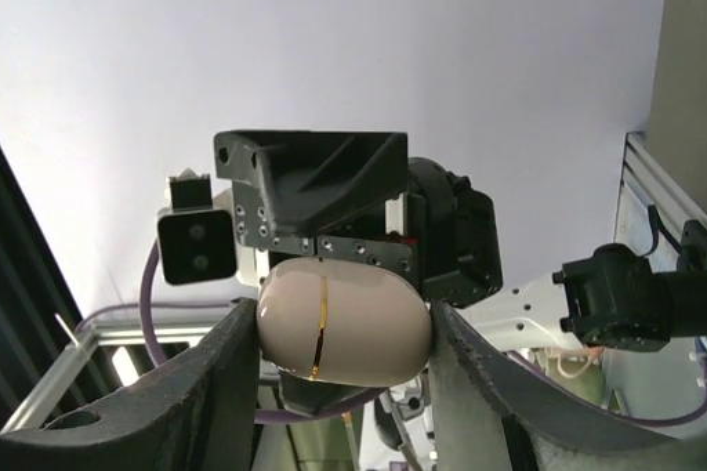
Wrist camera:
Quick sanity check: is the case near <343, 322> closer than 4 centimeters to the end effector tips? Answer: Yes.
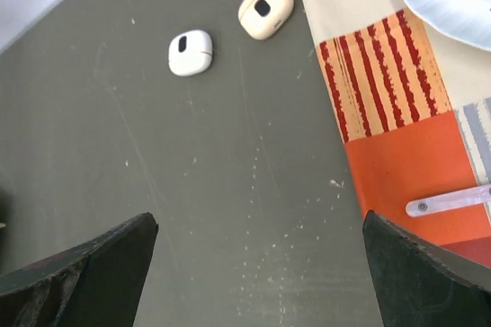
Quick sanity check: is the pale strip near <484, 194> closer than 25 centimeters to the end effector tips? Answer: Yes.
